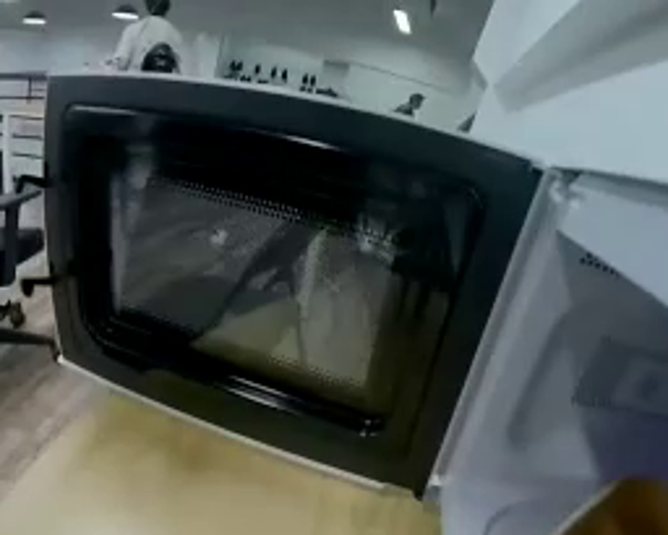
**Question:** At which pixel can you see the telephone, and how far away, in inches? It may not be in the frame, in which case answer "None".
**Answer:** None

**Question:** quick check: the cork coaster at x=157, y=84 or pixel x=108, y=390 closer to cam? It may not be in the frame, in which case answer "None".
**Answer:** None

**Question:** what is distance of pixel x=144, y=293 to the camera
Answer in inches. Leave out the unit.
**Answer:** 12.9

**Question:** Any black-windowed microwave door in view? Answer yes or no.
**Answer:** yes

